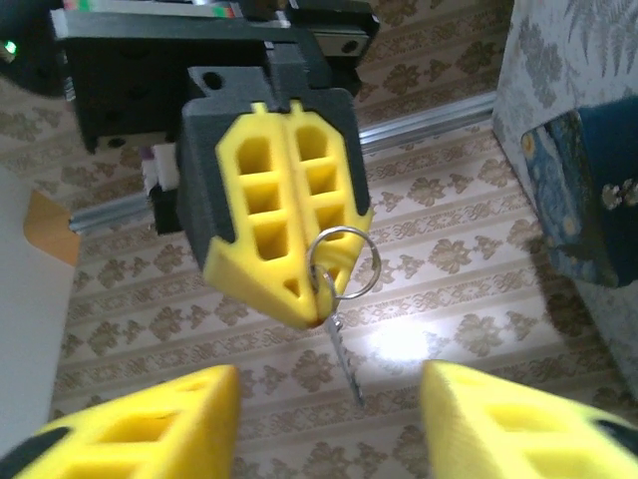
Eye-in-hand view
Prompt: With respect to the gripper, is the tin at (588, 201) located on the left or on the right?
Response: Right, judging by the image.

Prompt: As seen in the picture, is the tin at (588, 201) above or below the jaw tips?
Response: The tin at (588, 201) appears above the jaw tips in the picture.

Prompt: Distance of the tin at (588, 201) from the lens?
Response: The camera is 365 mm from the tin at (588, 201).

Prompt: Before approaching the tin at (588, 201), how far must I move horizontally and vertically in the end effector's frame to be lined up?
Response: In the gripper's own frame, pointing the fingers straight at the tin at (588, 201) calls for a shift of 250 mm to the right and 54 mm down.

